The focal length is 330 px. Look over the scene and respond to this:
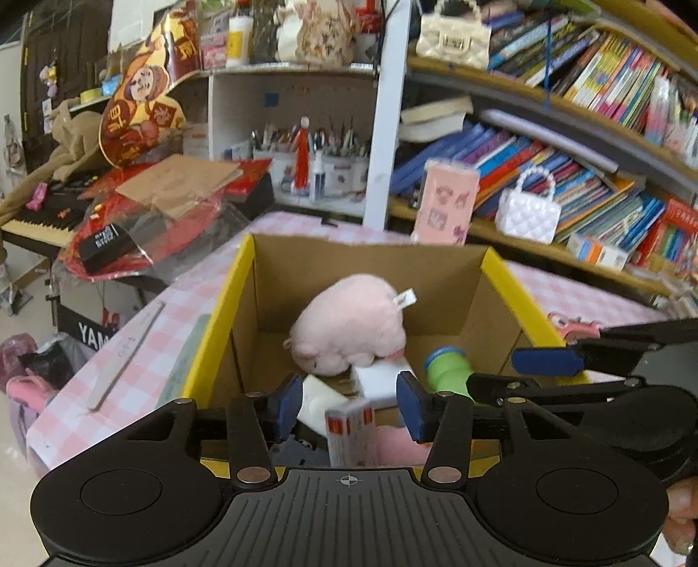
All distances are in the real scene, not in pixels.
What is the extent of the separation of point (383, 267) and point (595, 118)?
50.9 cm

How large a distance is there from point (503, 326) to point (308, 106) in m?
0.789

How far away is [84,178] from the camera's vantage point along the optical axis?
653 mm

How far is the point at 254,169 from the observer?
618mm

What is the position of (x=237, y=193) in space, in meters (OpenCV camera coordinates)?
(-0.205, -0.195, 0.546)

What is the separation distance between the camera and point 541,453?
61 millimetres

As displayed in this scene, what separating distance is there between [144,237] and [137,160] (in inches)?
16.72

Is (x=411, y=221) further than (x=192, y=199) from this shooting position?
Yes

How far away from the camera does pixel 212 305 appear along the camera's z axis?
373 mm

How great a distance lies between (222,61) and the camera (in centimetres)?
55.0

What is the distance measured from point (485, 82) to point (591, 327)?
1.481ft

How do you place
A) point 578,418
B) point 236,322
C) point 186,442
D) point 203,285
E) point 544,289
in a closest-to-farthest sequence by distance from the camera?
point 186,442, point 578,418, point 236,322, point 203,285, point 544,289

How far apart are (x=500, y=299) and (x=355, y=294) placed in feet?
0.443

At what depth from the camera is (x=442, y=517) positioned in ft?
0.156

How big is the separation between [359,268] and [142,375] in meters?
0.244

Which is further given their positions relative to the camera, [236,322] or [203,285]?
[203,285]

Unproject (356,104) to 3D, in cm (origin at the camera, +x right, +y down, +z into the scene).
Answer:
(1.3, -51.3, 74.0)

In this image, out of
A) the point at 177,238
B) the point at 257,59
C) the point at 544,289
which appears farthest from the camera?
the point at 257,59

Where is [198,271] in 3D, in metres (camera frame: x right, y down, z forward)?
(-0.219, -0.042, 0.431)

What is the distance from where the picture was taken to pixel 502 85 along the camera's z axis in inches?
16.81

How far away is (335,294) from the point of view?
0.897 ft

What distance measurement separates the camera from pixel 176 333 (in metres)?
0.329

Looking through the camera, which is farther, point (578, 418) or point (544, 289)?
point (544, 289)
